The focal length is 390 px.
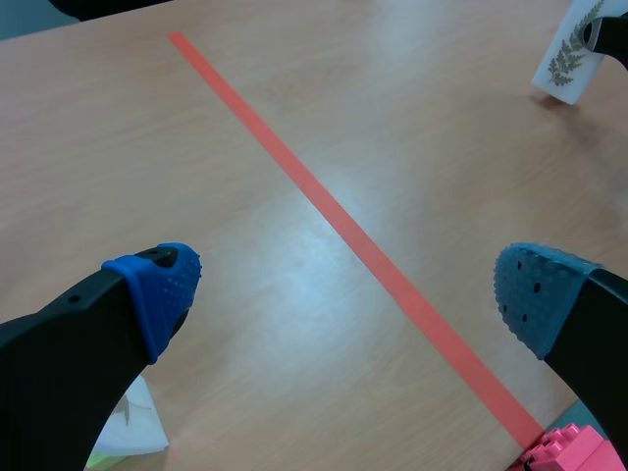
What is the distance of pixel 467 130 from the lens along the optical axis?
0.396 m

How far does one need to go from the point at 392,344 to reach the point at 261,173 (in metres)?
0.193

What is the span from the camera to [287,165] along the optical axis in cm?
36.4

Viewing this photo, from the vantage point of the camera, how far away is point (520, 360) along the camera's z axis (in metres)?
0.264

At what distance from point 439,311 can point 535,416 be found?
0.088m

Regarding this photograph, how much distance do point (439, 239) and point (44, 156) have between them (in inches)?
14.76

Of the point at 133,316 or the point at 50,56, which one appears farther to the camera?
the point at 50,56

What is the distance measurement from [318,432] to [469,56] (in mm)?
459

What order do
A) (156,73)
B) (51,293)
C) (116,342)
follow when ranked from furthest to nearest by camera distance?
(156,73) > (51,293) > (116,342)

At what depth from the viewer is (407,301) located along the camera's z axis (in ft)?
0.945

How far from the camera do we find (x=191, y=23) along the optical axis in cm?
51.0

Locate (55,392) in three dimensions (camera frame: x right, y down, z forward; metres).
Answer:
(-0.045, 0.026, 0.066)

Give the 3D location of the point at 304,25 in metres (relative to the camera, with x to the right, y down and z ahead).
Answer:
(-0.017, -0.290, 0.509)

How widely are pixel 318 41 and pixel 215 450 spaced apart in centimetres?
46.2

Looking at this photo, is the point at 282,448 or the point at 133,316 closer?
the point at 133,316

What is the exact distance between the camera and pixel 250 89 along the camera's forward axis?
429 mm

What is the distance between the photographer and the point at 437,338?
10.73 inches

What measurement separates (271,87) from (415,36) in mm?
212

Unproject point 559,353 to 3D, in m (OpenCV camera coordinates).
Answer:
(0.057, 0.026, 0.089)

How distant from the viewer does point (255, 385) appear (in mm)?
253

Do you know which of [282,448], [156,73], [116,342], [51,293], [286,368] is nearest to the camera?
[116,342]

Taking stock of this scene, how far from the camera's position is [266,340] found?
0.886 feet

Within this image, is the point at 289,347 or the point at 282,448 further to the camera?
the point at 289,347
